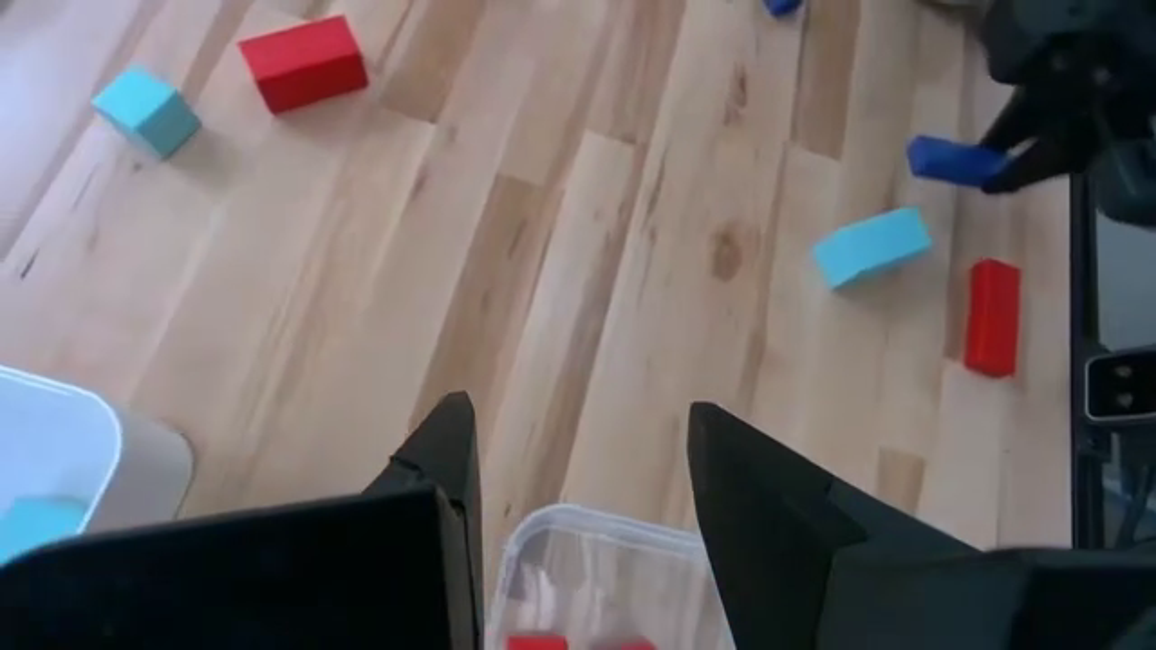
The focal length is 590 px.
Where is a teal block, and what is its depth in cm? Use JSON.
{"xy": [141, 105], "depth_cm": 30.1}
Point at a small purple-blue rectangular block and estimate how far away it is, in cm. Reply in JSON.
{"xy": [945, 161], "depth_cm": 35.6}
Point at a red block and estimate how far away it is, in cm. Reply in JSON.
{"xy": [302, 60], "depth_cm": 32.4}
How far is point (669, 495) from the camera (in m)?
0.323
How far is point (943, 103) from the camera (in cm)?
43.7
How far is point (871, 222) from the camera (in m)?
0.360
